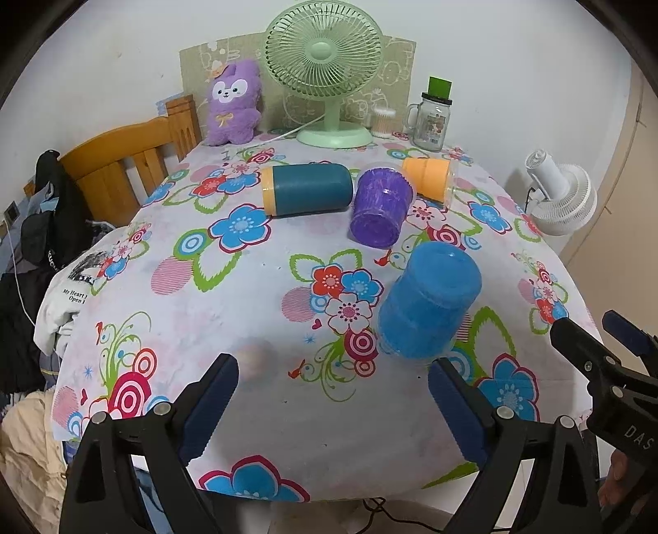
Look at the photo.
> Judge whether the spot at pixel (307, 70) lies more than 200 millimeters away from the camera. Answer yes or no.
Yes.
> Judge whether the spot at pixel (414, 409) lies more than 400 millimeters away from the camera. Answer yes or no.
No.
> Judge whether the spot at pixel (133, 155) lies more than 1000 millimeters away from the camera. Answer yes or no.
No.
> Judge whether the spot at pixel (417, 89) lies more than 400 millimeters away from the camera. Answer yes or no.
Yes.
